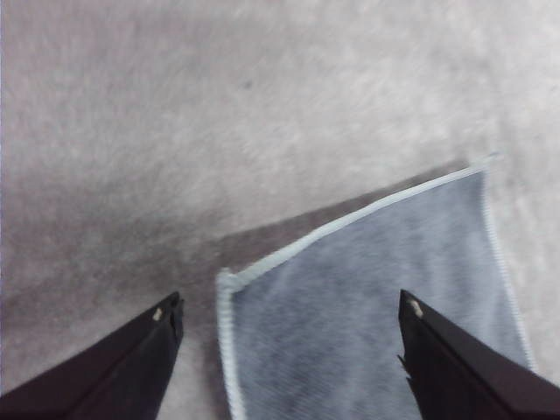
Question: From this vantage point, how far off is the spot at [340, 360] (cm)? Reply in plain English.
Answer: Approximately 20.2 cm.

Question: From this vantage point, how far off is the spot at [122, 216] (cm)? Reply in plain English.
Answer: Approximately 15.5 cm.

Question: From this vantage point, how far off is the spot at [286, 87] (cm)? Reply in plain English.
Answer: Approximately 22.3 cm.

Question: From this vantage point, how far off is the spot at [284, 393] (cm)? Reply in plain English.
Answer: Approximately 17.9 cm.

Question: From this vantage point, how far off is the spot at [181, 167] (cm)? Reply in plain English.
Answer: Approximately 17.5 cm.

